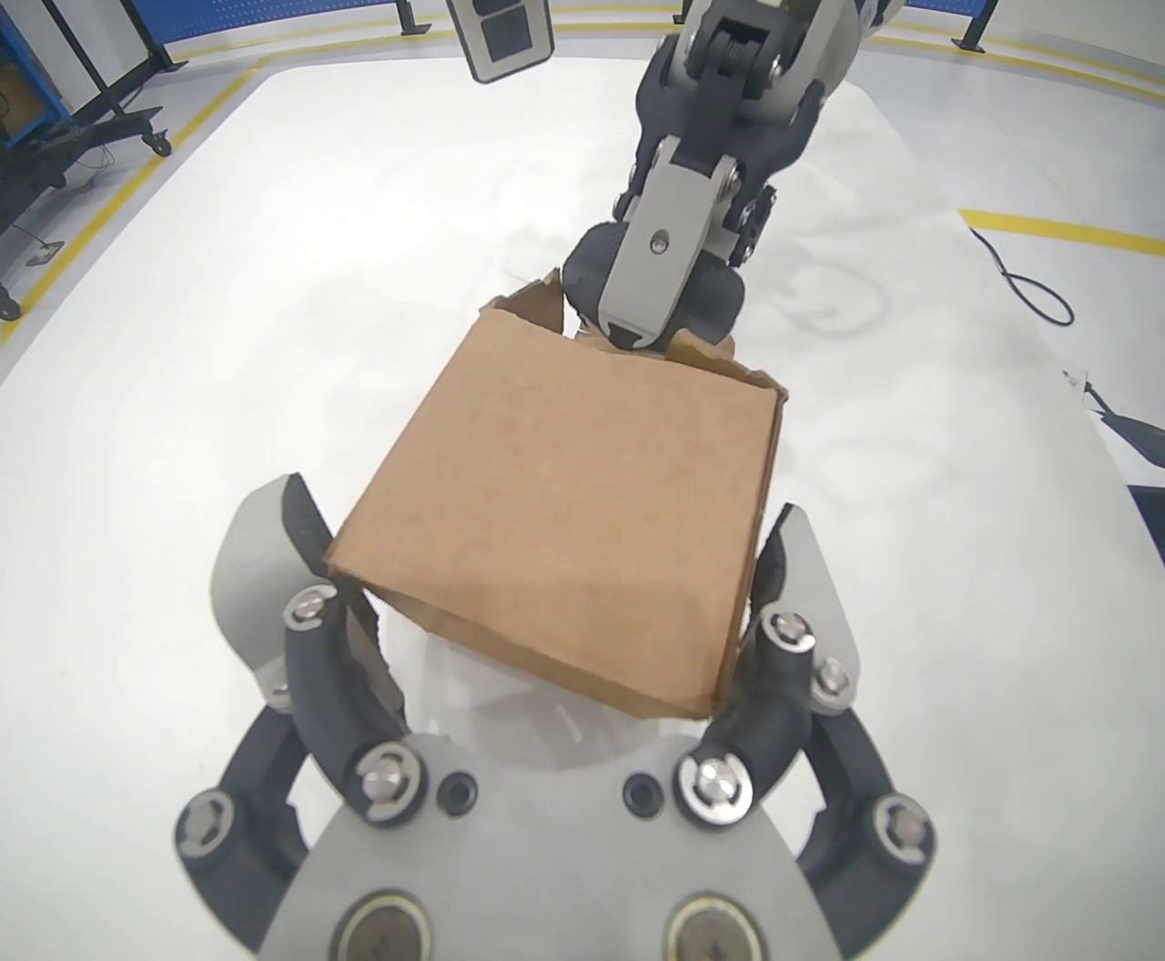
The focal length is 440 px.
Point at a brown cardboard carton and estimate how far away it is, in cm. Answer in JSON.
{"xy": [582, 510], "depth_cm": 9.5}
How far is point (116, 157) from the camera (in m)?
1.696
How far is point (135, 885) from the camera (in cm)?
12.2
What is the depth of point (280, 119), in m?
0.357
